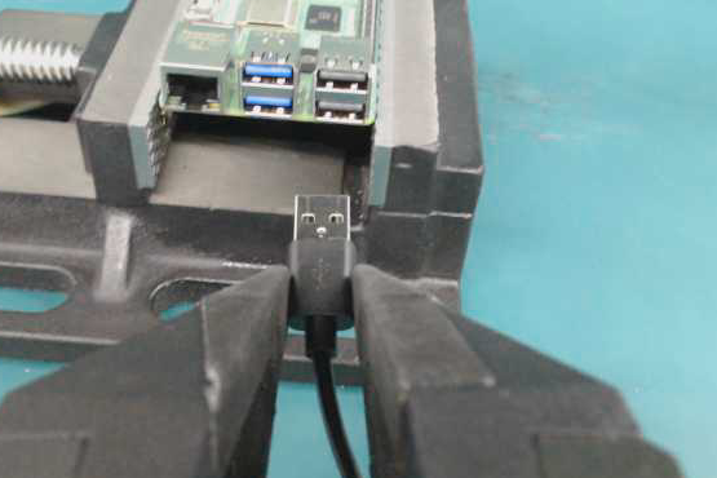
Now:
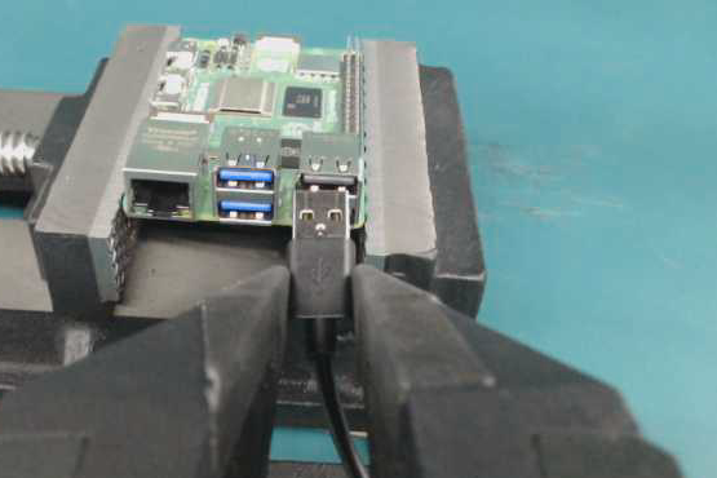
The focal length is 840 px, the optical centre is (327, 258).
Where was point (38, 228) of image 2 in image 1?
[83, 117]
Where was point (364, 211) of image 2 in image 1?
[375, 109]
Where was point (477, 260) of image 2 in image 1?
[476, 156]
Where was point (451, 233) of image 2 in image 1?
[454, 134]
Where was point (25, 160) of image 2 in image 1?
[71, 68]
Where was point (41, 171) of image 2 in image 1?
[86, 75]
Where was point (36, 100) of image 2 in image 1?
[80, 21]
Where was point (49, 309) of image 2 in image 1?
[93, 196]
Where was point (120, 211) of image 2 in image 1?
[157, 106]
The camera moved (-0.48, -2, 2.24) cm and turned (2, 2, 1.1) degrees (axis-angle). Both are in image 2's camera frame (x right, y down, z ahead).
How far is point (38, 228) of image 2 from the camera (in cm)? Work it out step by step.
In image 1: (83, 117)
Lens distortion: small
With the camera's turn undone = (83, 117) rotated by (-2, -2, -1.1) degrees = (50, 151)
Disparity in y = 151 − 228 = -77 px
Pixels from centre = 151 − 258 = -107 px
Depth = (focal length × move down − pixels from centre × move ahead) / disparity = (840 × (-2) − (-107) × 2.24) / (-77) = (-1680 − (-239.68)) / (-77) = -1440.32 / (-77) = 18.7 cm
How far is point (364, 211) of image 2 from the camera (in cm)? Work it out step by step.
In image 1: (375, 109)
Lens distortion: small
With the camera's turn undone = (375, 109) rotated by (-2, -2, -1.1) degrees = (343, 139)
Disparity in y = 139 − 211 = -72 px
Pixels from centre = 139 − 258 = -119 px
Depth = (focal length × move down − pixels from centre × move ahead) / disparity = (840 × (-2) − (-119) × 2.24) / (-72) = (-1680 − (-266.56)) / (-72) = -1413.44 / (-72) = 19.6 cm
